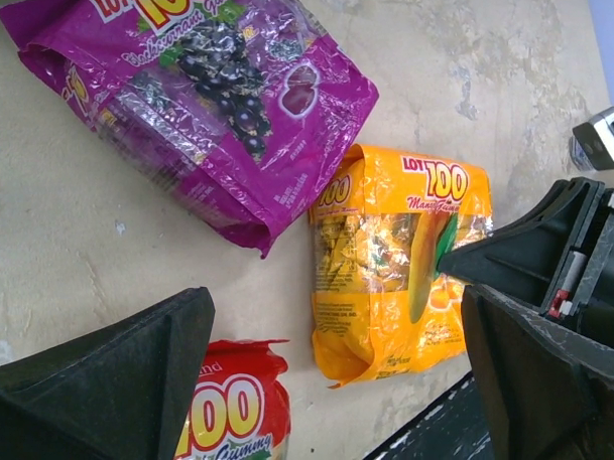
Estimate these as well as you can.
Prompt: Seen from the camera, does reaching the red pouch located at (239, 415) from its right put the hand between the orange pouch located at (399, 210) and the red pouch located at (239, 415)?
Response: yes

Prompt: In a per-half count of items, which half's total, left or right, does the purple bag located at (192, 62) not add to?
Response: right

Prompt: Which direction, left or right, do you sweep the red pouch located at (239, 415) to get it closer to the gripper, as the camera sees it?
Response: right

